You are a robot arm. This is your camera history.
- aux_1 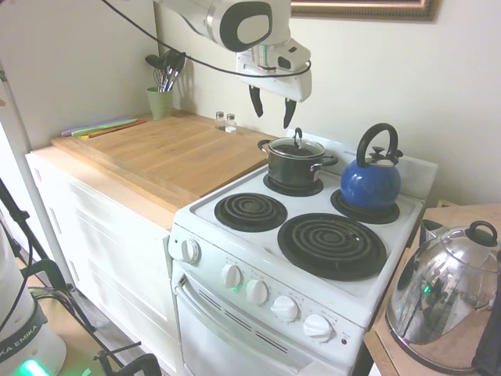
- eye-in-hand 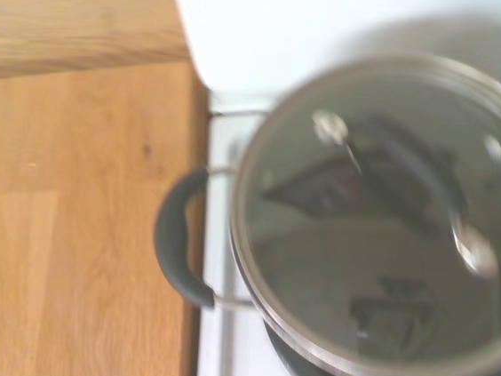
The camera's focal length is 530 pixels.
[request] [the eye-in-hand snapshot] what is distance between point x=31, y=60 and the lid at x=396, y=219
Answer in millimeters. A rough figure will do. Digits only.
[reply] 346
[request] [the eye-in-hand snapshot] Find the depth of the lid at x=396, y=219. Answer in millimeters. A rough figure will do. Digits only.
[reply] 306
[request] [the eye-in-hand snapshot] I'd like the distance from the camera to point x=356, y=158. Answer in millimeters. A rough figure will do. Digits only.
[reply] 316
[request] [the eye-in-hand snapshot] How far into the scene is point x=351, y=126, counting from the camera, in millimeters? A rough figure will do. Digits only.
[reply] 316
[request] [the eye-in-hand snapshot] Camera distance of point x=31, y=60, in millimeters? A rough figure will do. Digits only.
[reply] 474
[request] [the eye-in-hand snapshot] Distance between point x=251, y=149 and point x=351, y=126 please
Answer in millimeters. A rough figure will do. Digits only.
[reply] 61
